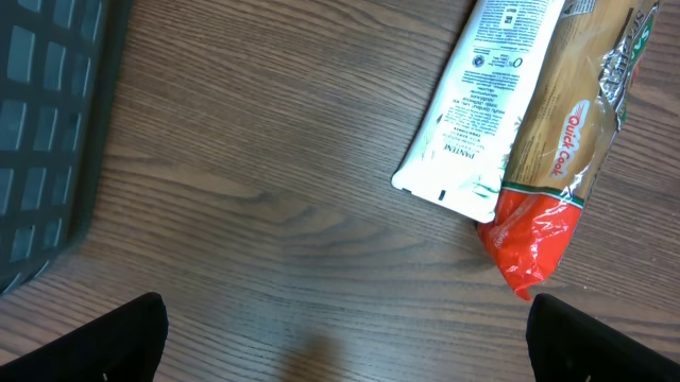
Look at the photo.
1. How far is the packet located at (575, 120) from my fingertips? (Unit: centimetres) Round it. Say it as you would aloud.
twenty centimetres
